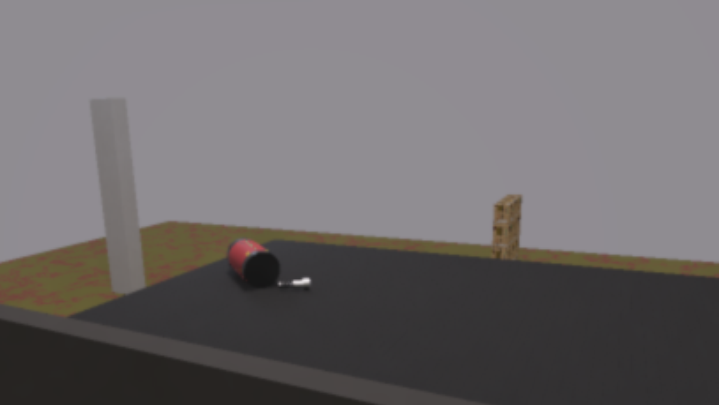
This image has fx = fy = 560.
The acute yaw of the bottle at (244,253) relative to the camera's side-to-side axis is 64 deg.
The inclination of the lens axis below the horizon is 8 deg.
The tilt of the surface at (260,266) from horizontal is 90 deg.
